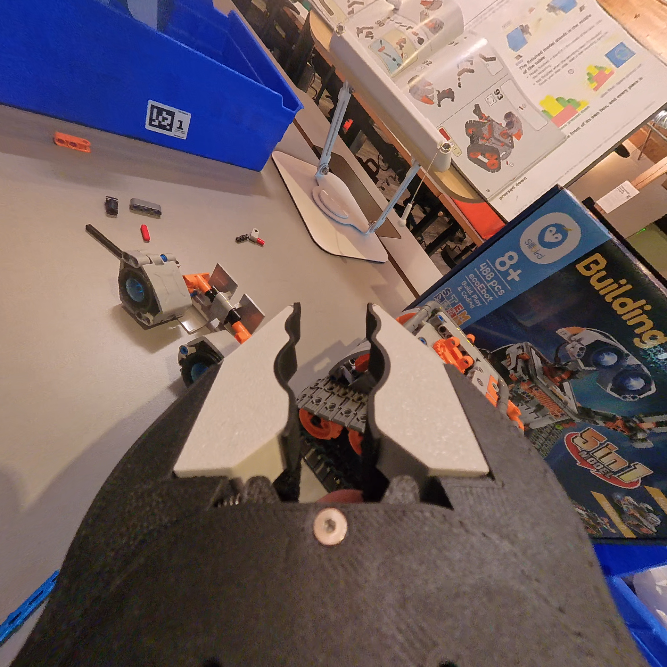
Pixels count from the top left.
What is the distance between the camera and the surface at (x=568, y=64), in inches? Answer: 13.5 in
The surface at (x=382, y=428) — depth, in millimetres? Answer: 72 mm
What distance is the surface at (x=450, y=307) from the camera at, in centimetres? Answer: 34.7 cm
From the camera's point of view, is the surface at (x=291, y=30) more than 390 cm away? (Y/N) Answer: N
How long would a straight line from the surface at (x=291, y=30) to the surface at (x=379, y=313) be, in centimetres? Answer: 326.1 cm
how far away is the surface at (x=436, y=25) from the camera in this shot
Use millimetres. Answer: 337 mm
